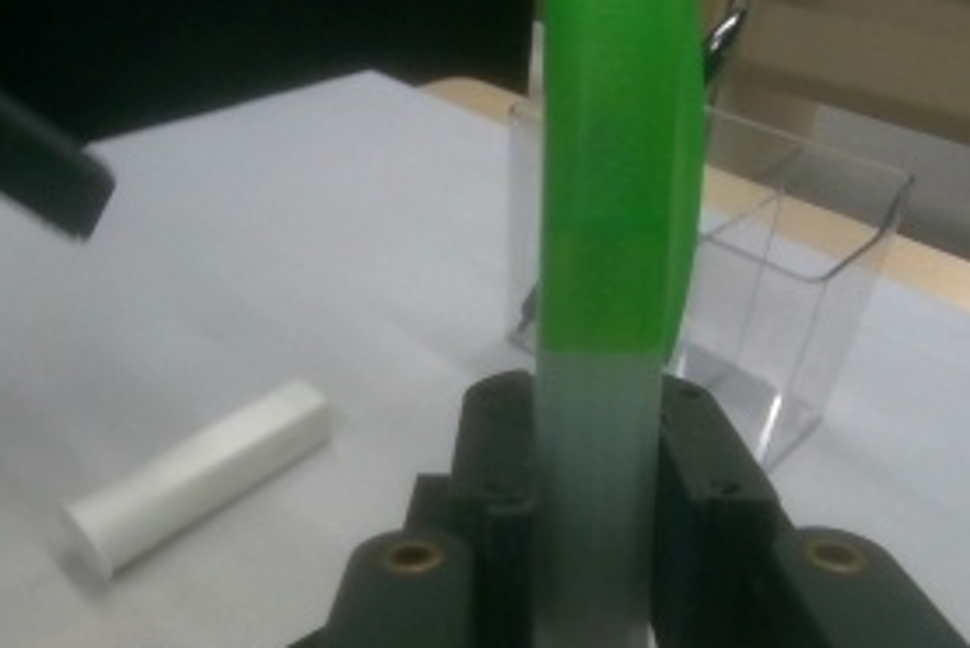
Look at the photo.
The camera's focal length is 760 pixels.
### In a list sorted by increasing x-coordinate, would an object exactly at the image centre come after or before the white tube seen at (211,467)?
after

### Which side of centre would the white tube appear on in a copy of this photo wrongly mirrored left-to-right once, right or left?
right

